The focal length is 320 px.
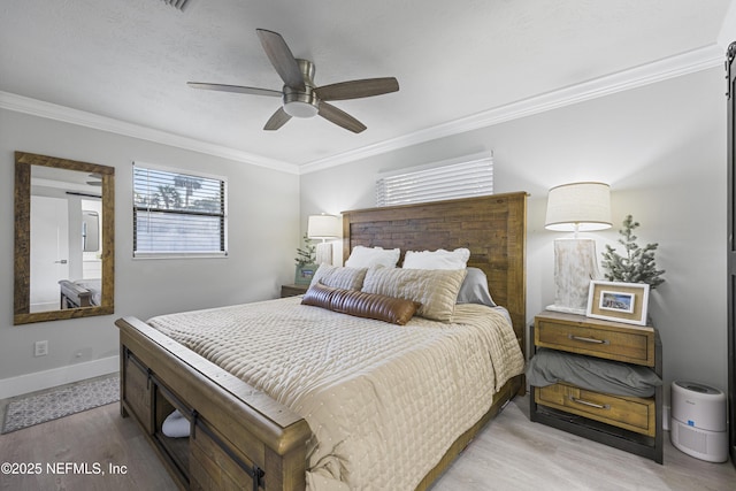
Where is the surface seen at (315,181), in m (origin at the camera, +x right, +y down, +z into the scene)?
(-0.76, -0.94, 4.64)

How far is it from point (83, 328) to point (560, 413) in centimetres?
417

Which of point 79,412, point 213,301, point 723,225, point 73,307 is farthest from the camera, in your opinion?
point 213,301

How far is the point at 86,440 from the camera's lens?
204 centimetres

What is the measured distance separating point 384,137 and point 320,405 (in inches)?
123

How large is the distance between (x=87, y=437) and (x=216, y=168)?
2.90 m

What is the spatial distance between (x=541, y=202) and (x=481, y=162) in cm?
68

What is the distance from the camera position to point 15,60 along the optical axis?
2.14 meters

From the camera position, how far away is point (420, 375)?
57.9 inches

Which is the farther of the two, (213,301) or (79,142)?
(213,301)

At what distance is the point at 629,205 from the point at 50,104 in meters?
4.79

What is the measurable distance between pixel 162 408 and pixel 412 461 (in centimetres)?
153

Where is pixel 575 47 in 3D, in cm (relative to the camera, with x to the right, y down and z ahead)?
(130, -124, 200)

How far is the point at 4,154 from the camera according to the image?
2656 mm

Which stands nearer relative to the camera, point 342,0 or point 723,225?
point 342,0

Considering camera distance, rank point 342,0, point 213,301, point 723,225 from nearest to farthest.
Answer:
1. point 342,0
2. point 723,225
3. point 213,301

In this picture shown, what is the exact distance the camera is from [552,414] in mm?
2236

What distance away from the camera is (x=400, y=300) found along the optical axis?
7.52 ft

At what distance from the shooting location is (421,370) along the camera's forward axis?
4.90 ft

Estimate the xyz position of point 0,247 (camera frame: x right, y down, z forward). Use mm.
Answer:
(-3031, 19, 2631)

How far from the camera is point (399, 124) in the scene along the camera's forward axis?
3.24 metres

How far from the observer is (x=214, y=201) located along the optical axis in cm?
398

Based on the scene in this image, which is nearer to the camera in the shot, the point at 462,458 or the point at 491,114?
the point at 462,458
